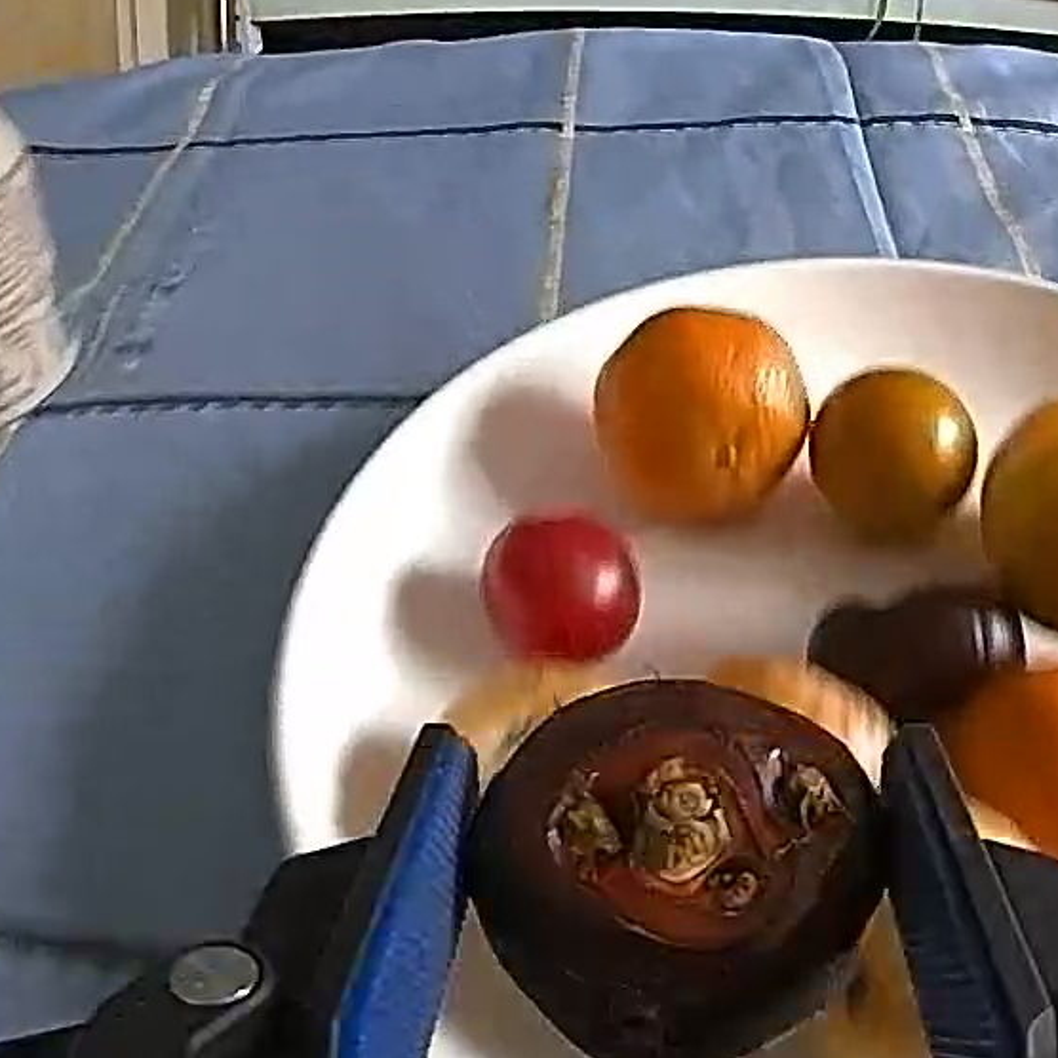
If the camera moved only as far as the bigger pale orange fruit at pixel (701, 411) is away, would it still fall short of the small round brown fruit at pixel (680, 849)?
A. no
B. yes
A.
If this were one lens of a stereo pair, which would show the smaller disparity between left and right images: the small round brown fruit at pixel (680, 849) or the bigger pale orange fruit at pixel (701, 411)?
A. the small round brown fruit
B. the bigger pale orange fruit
B.
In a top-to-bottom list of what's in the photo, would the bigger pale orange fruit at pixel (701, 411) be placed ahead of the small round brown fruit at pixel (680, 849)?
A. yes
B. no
A.
